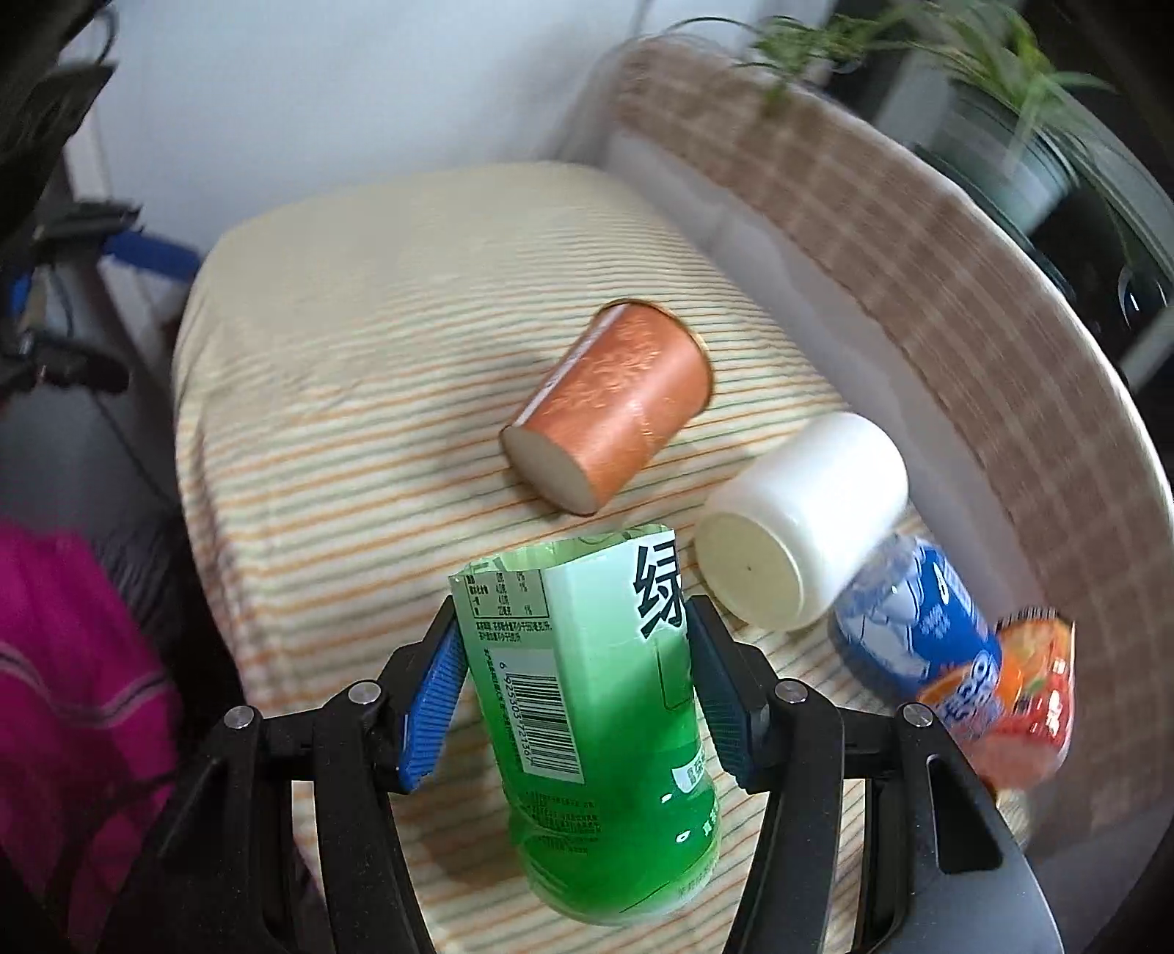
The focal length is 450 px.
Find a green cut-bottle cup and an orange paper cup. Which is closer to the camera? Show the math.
Green cut-bottle cup: at (594, 726), depth ≈ 8.7 cm
Orange paper cup: at (613, 410), depth ≈ 16.9 cm
Comparison: 8.7 < 16.9
Closer: green cut-bottle cup
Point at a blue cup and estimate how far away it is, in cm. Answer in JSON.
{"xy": [916, 630], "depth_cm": 15.3}
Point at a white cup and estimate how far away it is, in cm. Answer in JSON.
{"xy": [799, 521], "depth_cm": 14.8}
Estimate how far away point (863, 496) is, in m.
0.161
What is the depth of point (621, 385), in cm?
17.2
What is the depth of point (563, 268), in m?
0.304
